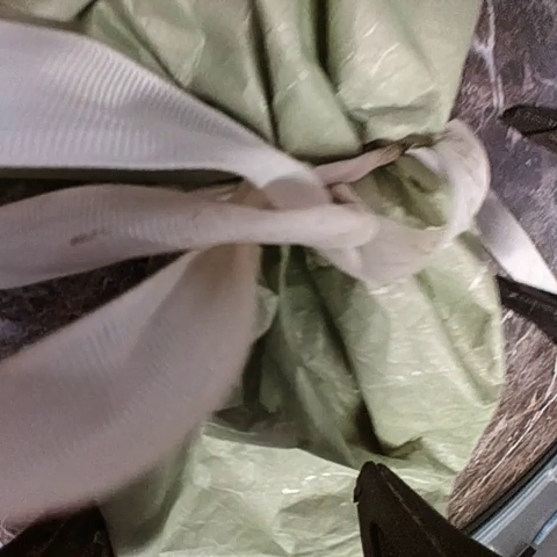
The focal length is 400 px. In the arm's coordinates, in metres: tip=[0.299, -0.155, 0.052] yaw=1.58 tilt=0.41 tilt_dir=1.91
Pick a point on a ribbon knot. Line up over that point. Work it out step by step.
Ribbon knot: pixel (355, 216)
Going straight down, the gripper lands at: (226, 473)
Offset right in the picture: about 0.026 m
Offset up in the picture: about 0.068 m
Picture right, in the arm's axes = (cos(yaw), sin(yaw)) = (cos(1.58), sin(1.58)) = (-0.009, 1.000)
Picture up, in the arm's axes = (-sin(yaw), cos(yaw)) = (-1.000, -0.009)
Move = offset right * picture right + offset up * picture up = 0.026 * (-0.009, 1.000) + 0.068 * (-1.000, -0.009) = (-0.068, 0.025) m
Target = tip + move = (0.299, -0.155) + (-0.068, 0.025) = (0.231, -0.130) m
Length of the move = sqrt((-0.068)^2 + 0.025^2) = 0.072 m
Lined up before the move (within 0.02 m)? 0.072 >= 0.02, so no
